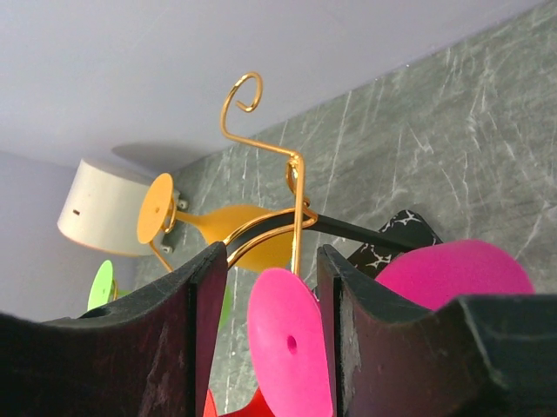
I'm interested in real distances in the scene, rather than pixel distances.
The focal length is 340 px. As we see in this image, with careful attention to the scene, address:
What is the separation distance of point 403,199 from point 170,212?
305mm

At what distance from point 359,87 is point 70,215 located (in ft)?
2.174

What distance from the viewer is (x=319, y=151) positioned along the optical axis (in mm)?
600

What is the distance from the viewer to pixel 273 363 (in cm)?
17.3

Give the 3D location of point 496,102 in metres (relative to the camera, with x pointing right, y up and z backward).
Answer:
(0.255, 0.125, -0.409)

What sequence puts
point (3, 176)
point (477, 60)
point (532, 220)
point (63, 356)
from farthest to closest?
point (3, 176) > point (477, 60) > point (532, 220) > point (63, 356)

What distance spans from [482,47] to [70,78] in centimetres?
64.8

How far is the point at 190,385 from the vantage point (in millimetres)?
93

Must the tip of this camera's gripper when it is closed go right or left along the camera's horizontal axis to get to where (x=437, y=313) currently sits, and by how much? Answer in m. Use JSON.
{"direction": "right", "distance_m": 0.021}

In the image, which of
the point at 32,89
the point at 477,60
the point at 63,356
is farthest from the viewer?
the point at 32,89

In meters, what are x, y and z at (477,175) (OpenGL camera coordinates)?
(0.230, 0.037, -0.405)

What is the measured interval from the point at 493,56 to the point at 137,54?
0.501 meters

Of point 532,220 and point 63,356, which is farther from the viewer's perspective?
point 532,220

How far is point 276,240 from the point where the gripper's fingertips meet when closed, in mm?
254

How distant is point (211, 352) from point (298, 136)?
564 mm

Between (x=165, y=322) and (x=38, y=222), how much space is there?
3.436 feet

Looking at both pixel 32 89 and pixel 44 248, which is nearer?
pixel 32 89

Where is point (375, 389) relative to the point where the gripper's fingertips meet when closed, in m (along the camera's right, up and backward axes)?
(0.020, -0.018, 0.085)

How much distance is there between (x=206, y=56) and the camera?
0.522 m

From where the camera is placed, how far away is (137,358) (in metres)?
0.061

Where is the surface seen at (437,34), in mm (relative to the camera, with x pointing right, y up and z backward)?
(205, 232, -457)

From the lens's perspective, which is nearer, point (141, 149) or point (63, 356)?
point (63, 356)

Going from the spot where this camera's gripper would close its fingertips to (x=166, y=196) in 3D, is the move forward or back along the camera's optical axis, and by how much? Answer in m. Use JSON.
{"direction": "forward", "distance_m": 0.188}

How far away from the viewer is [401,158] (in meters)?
0.483

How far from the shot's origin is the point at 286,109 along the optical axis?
0.654 meters

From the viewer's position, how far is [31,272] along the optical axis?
0.881 metres

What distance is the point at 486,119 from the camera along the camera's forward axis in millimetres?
412
